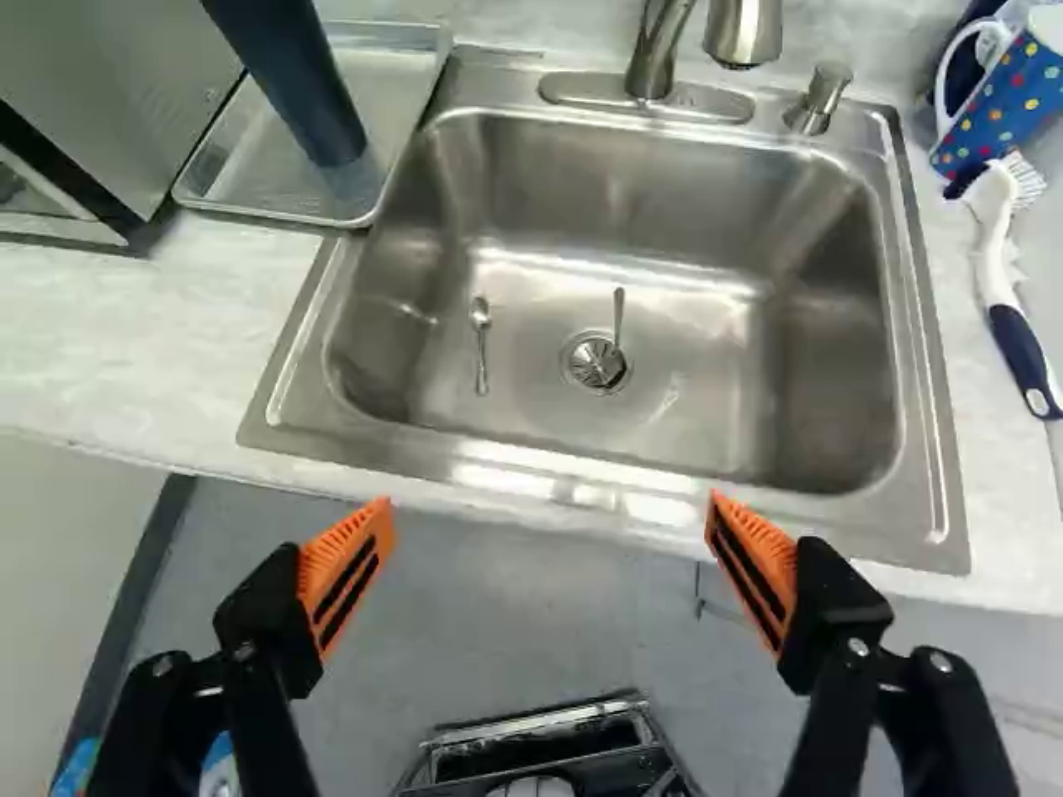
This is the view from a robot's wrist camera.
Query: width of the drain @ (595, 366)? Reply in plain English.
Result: Probably around 10.6 cm.
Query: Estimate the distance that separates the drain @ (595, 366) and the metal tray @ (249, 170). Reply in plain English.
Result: Around 47.8 cm, point to point.
